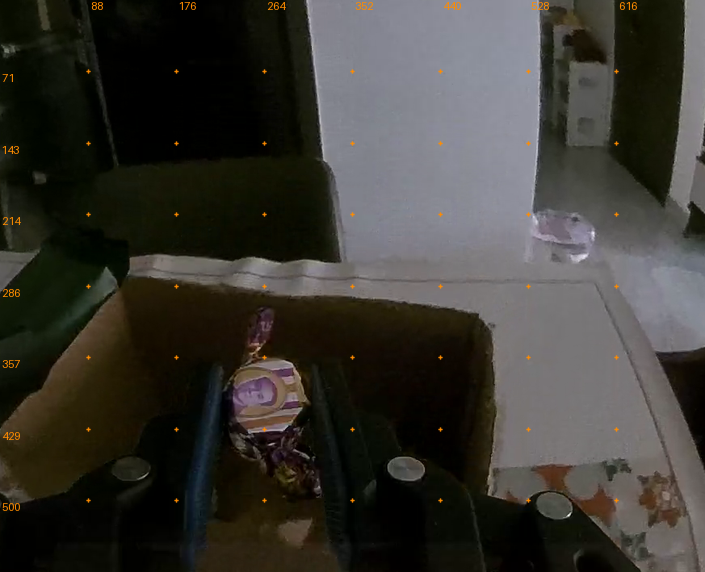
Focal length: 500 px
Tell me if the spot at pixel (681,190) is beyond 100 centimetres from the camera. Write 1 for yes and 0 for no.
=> 1
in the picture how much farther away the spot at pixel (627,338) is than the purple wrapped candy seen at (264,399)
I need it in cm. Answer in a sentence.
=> From the camera, the spot at pixel (627,338) is more distant than the purple wrapped candy seen at (264,399) by 33.8 centimetres.
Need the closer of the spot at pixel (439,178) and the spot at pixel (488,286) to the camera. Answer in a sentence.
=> When the spot at pixel (439,178) and the spot at pixel (488,286) are compared by distance to the camera, the closer is the spot at pixel (488,286).
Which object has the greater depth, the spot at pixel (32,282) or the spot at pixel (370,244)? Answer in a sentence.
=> In this photo, of the spot at pixel (32,282) and the spot at pixel (370,244), the more distant one is the spot at pixel (370,244).
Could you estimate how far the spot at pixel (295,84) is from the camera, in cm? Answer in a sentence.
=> From the look of it, the spot at pixel (295,84) is 126.9 centimetres from the camera.
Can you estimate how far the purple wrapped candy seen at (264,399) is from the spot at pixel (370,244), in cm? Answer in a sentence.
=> The distance of the spot at pixel (370,244) from the purple wrapped candy seen at (264,399) is about 136.5 centimetres.
